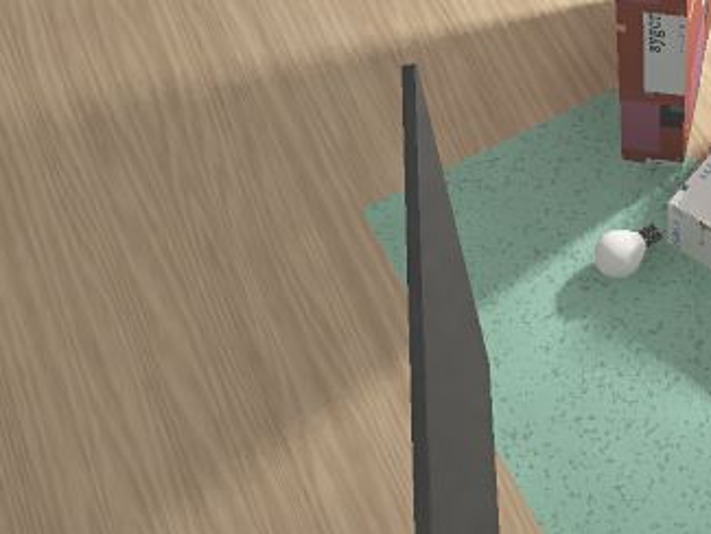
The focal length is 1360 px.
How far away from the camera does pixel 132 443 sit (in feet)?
3.66

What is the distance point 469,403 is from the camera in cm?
80.0

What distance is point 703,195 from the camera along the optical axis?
1.06 meters

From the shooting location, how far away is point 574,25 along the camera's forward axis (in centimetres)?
125.1

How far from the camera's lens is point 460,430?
2.407ft

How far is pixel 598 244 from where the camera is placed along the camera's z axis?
109.0cm

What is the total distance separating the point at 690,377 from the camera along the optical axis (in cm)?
104.6

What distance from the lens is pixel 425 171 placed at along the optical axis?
0.69m

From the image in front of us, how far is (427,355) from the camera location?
0.62 meters
